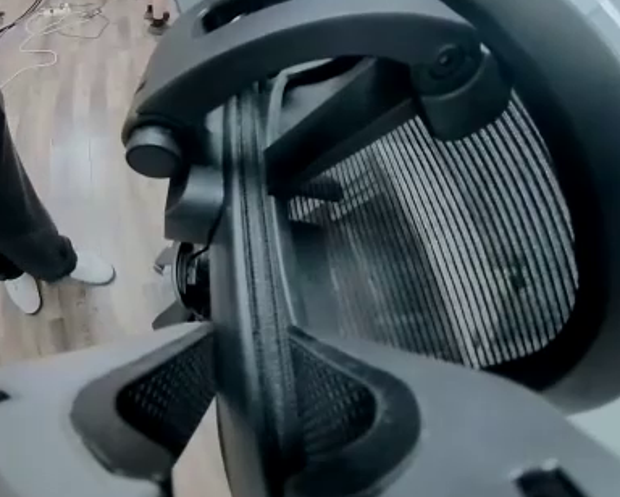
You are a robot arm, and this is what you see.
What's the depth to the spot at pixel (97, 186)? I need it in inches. 34.8 in
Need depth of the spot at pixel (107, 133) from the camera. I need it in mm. 960 mm
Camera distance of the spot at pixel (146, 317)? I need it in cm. 89.2 cm
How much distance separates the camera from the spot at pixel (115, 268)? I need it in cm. 86.7 cm
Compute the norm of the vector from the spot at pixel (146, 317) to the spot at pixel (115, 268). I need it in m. 0.255 m
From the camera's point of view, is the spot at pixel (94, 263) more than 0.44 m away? Yes
